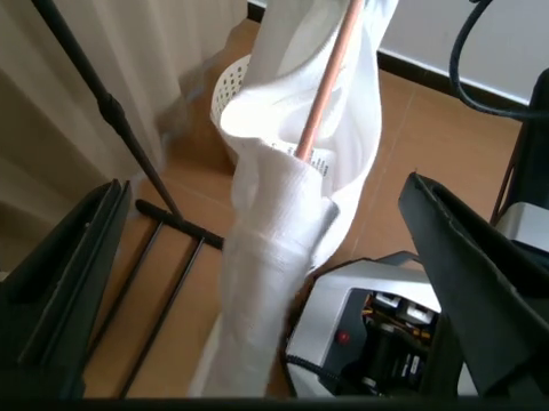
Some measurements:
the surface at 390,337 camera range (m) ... 1.120
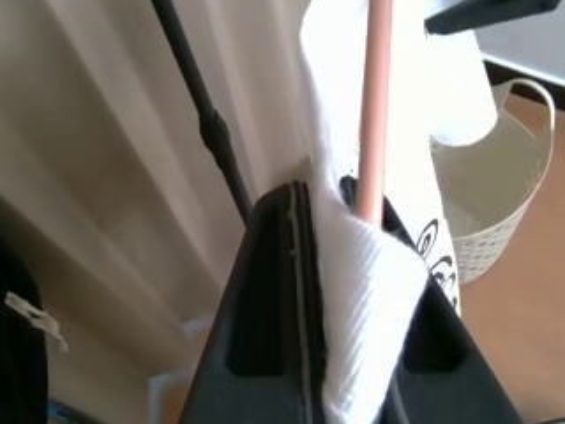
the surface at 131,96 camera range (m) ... 0.832
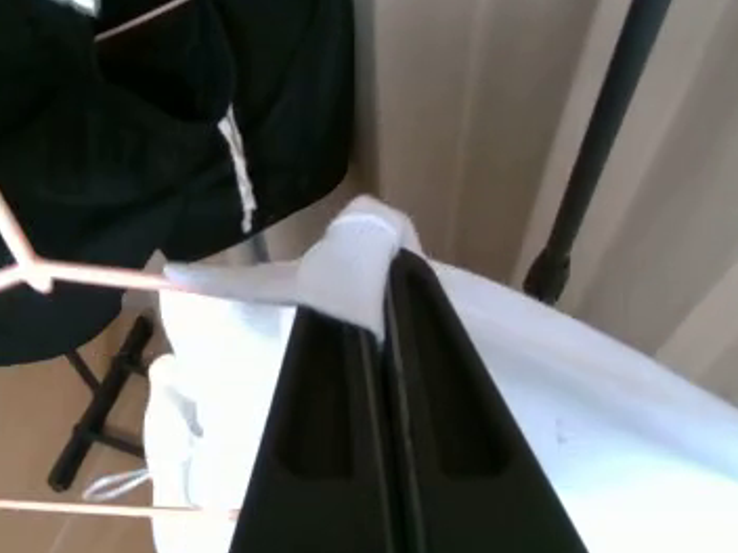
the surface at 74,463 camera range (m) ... 1.256
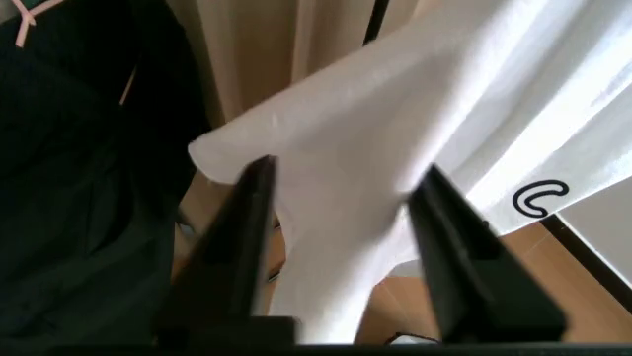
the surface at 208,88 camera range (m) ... 0.632
